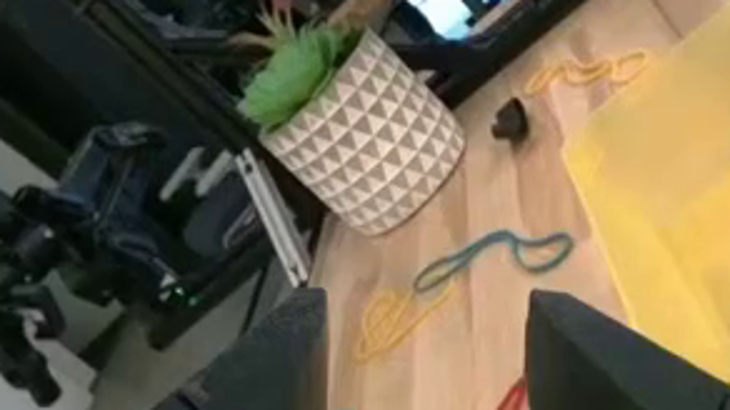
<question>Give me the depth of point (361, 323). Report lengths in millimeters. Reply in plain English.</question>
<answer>Point (361, 323) has a depth from the camera of 597 millimeters.</answer>
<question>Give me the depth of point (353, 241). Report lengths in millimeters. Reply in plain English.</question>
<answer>Point (353, 241) has a depth from the camera of 735 millimeters.</answer>
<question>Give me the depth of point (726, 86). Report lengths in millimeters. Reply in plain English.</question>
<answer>Point (726, 86) has a depth from the camera of 388 millimeters.</answer>
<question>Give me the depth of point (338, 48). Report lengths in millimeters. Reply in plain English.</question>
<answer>Point (338, 48) has a depth from the camera of 679 millimeters.</answer>
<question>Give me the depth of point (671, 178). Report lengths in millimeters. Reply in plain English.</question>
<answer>Point (671, 178) has a depth from the camera of 409 millimeters.</answer>
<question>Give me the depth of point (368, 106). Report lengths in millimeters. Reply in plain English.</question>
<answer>Point (368, 106) has a depth from the camera of 632 millimeters.</answer>
